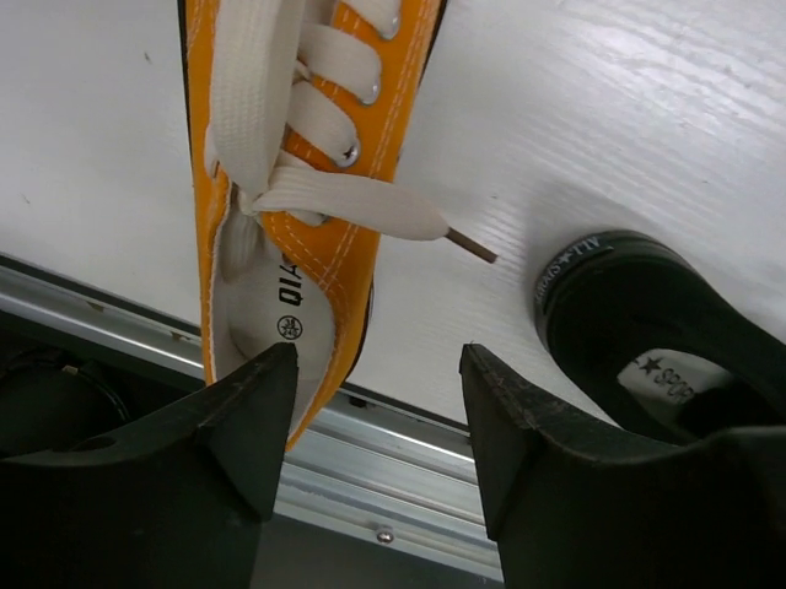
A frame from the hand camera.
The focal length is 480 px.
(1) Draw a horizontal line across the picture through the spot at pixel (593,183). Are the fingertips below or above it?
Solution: Below.
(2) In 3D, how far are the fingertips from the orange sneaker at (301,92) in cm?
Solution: 7.7 cm.
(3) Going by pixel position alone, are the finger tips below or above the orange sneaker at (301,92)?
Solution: Below.
